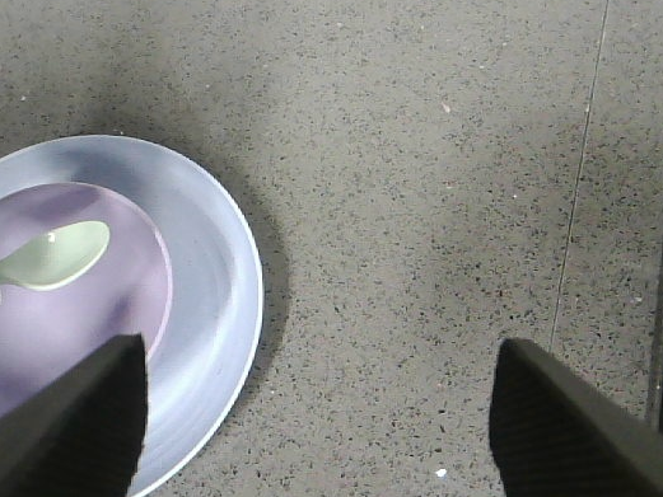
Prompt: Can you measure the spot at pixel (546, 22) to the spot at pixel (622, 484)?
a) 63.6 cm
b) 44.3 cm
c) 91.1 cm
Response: b) 44.3 cm

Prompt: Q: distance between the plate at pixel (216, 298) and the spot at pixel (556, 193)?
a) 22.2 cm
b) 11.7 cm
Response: a) 22.2 cm

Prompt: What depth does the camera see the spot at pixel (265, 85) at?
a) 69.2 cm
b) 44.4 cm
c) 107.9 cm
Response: b) 44.4 cm

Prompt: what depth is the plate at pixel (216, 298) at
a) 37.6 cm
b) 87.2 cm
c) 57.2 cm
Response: a) 37.6 cm

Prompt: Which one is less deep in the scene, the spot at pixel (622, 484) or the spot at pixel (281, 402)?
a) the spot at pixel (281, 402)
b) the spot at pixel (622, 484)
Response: b) the spot at pixel (622, 484)

